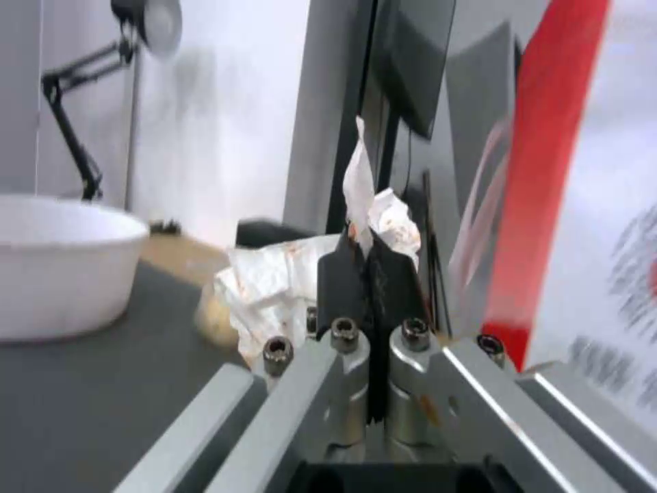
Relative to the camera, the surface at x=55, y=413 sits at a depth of 29.4cm.
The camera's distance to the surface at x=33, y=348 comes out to 35.9cm.
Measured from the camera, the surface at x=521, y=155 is 17.7cm away.
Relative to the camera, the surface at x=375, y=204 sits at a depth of 14.5cm.
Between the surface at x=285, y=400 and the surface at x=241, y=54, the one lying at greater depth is the surface at x=241, y=54.
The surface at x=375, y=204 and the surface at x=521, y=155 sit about 9.2cm from each other.
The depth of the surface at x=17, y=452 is 25.8cm.
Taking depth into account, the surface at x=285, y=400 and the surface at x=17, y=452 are 31.6cm apart.
